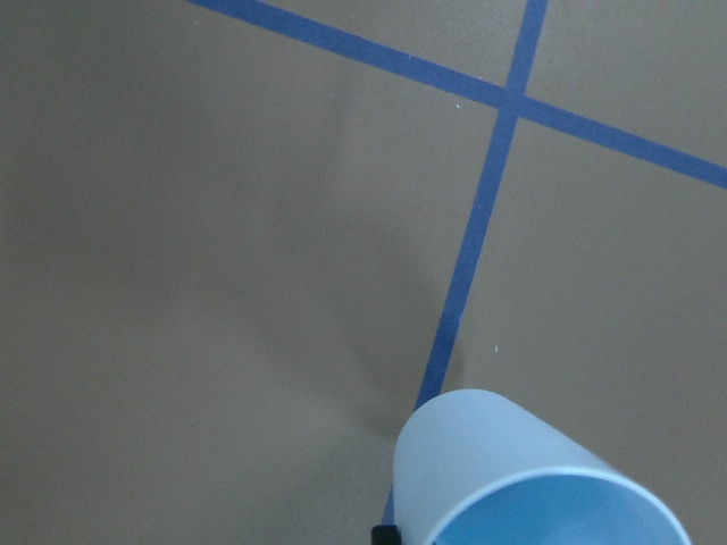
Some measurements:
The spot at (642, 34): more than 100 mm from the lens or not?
Yes
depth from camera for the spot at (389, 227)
238 mm
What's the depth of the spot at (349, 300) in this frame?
237 mm
